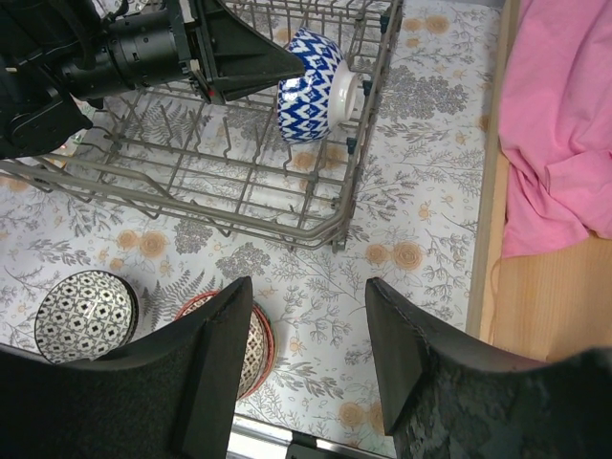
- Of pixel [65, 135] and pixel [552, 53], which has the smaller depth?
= pixel [65, 135]
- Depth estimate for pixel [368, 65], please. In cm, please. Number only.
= 59.8
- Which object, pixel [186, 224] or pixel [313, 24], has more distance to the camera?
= pixel [313, 24]
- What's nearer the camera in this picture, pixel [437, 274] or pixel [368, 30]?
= pixel [437, 274]
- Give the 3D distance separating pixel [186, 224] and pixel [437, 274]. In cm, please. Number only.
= 35.5
